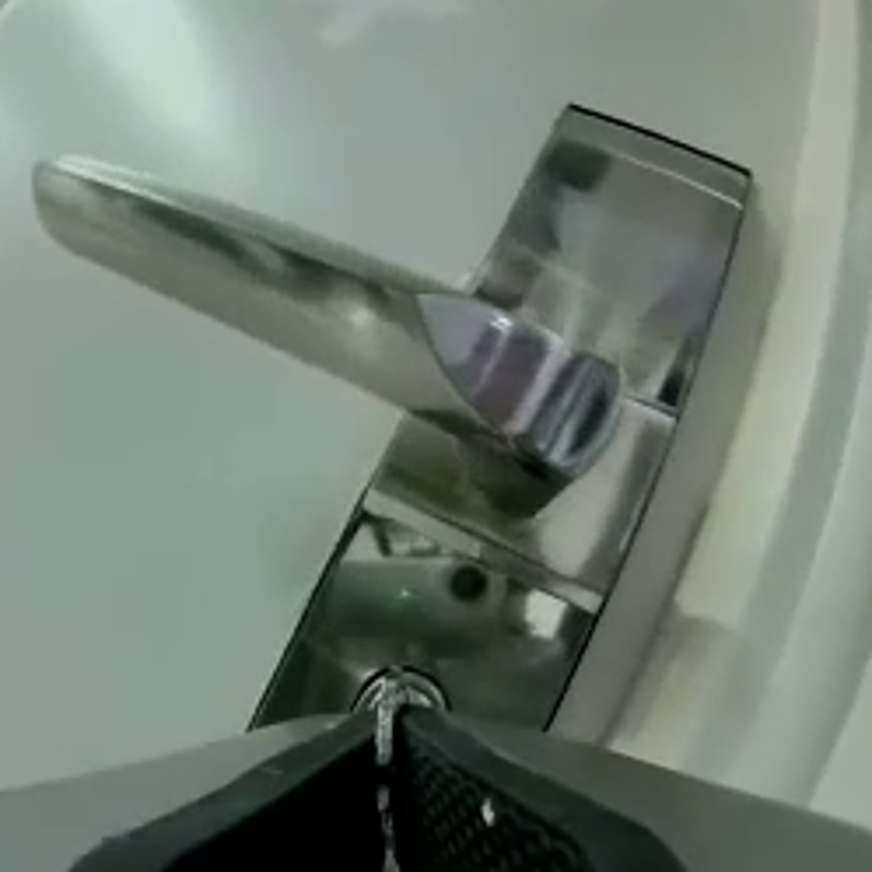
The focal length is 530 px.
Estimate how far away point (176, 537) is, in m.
0.149
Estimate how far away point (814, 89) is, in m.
0.146
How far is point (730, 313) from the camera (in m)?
0.135
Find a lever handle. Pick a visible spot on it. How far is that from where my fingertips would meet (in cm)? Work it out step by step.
Where the fingertips would meet: at (344, 707), depth ≈ 10.7 cm
Lever handle: at (425, 348), depth ≈ 7.7 cm
Forward = object depth − fingertip depth = 7.7 − 10.7 = -3.0 cm
Right of the fingertips ≈ 1.4 cm
Down from the fingertips ≈ -6.9 cm
Straight-line distance = √(forward² + right² + down²) = √((-3.0)² + 1.4² + (-6.9)²) = 7.7 cm
